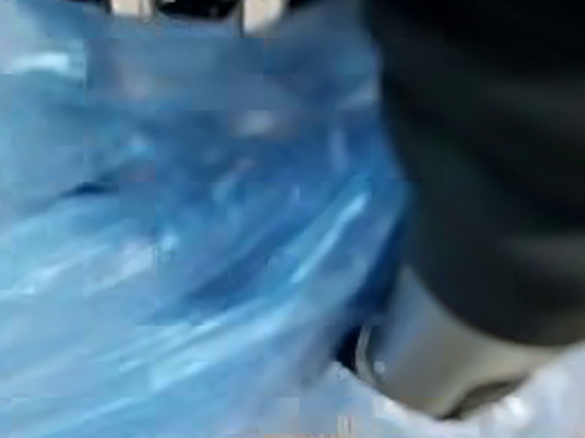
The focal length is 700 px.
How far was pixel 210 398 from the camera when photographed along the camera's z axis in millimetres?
106

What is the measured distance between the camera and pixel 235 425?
4.37 inches

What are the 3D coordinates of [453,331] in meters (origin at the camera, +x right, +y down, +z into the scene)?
(0.022, 0.015, 0.093)

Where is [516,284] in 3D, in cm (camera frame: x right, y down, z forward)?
(2.5, 0.7, 7.6)

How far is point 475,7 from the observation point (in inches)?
2.19

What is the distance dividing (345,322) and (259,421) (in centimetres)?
2.2

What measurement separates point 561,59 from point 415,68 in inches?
0.56

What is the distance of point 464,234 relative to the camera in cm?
7.5

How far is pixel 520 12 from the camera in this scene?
0.174 feet

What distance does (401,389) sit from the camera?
0.108 metres

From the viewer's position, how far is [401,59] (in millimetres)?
67

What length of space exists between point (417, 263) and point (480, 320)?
0.035 feet

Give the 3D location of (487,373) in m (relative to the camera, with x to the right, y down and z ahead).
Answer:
(0.028, 0.023, 0.100)

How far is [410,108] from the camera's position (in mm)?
70

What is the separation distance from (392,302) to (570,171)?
49mm

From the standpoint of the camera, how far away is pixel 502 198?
0.067m
